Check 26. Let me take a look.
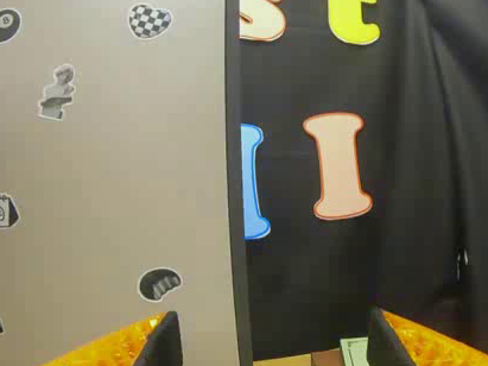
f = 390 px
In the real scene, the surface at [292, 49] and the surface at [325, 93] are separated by 7.4 inches, point to point.
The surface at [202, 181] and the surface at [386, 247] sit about 28.8 inches from each other.
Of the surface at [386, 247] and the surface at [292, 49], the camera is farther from the surface at [292, 49].
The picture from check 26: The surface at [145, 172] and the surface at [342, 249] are 32.5 inches apart.
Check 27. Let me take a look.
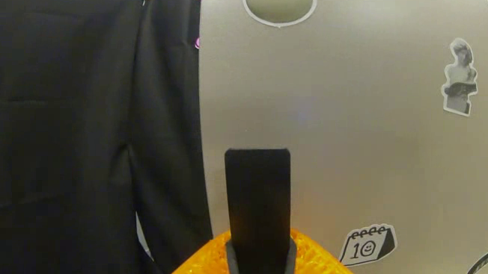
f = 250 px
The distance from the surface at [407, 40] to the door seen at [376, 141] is 3.3 inches.
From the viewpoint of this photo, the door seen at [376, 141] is 5.3 inches away.
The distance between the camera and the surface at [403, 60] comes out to 4.9 inches.
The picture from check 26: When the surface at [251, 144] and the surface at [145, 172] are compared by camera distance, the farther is the surface at [251, 144].
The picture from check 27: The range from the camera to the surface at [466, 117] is 4.6 inches.
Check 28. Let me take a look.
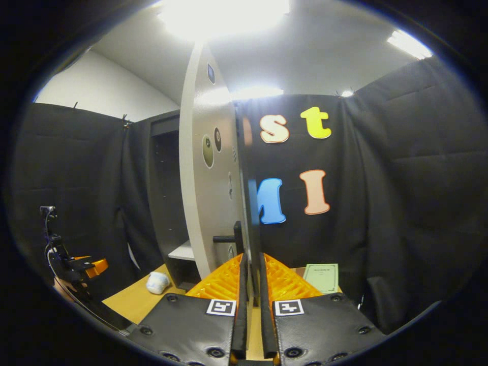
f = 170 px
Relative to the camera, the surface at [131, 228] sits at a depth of 37.5 inches.
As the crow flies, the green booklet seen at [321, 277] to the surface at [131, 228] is 49.7 inches.
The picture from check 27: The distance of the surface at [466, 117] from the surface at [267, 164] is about 6.1 inches.
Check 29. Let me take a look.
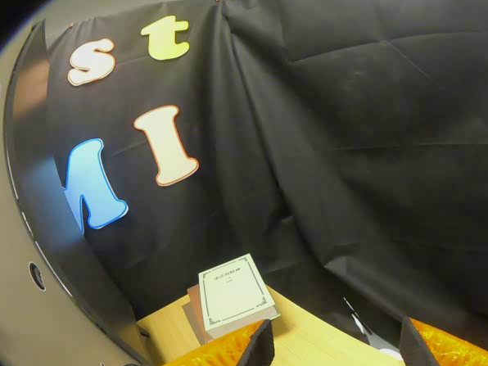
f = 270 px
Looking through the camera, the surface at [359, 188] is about 28.5 inches away.
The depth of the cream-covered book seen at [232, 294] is 22.1 inches.
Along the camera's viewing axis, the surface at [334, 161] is 30.1 inches out.
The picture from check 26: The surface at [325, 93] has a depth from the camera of 43.5 inches.
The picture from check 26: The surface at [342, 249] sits 41.9 inches from the camera.
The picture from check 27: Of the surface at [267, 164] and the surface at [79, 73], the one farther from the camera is the surface at [79, 73].
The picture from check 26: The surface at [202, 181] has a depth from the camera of 15.2 inches.
